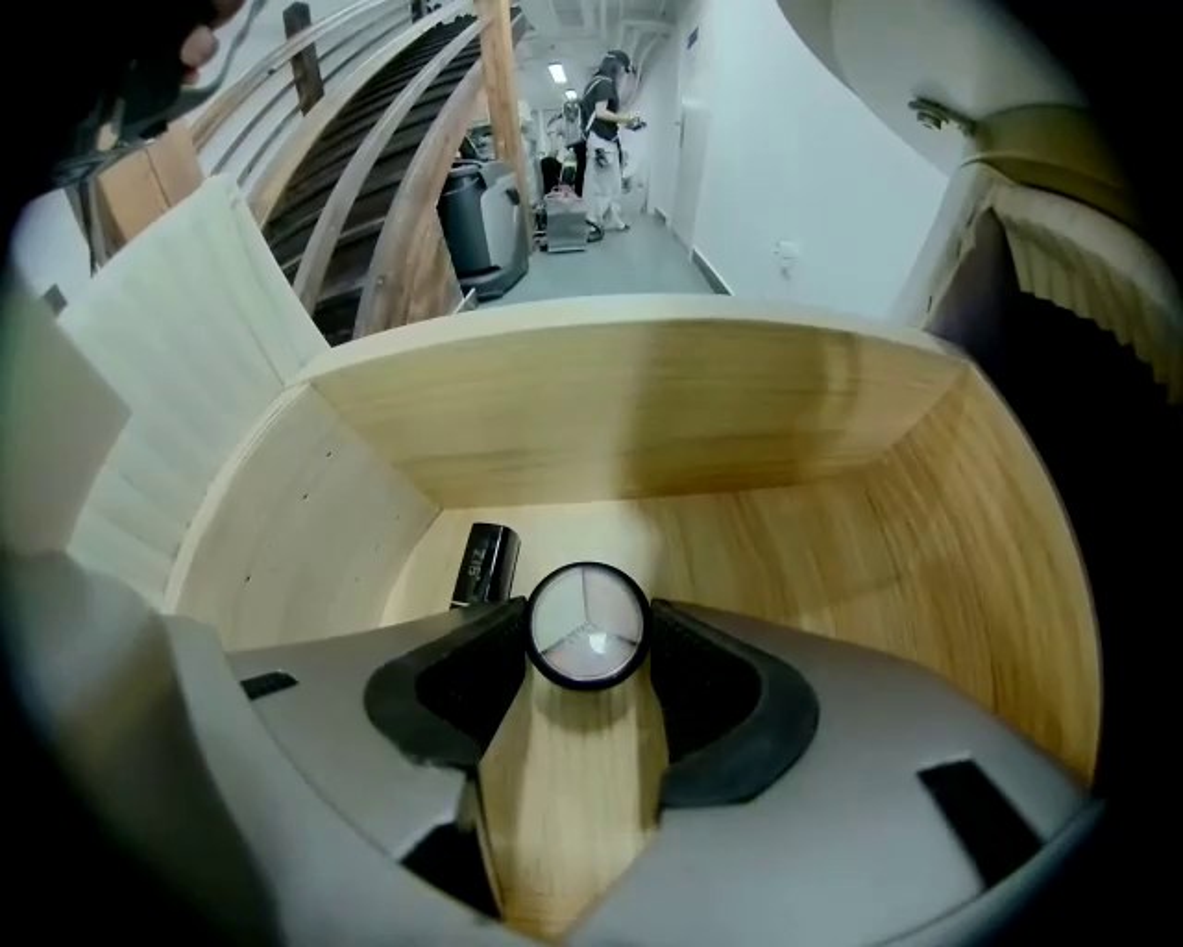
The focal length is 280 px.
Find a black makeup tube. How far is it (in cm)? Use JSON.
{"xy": [485, 565], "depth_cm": 11.7}
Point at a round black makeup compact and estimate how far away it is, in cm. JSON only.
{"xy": [588, 622], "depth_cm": 9.4}
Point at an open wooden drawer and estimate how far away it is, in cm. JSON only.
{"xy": [647, 417], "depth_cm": 9.2}
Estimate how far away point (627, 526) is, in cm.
13.4
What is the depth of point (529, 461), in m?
0.11
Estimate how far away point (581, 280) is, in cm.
144.9
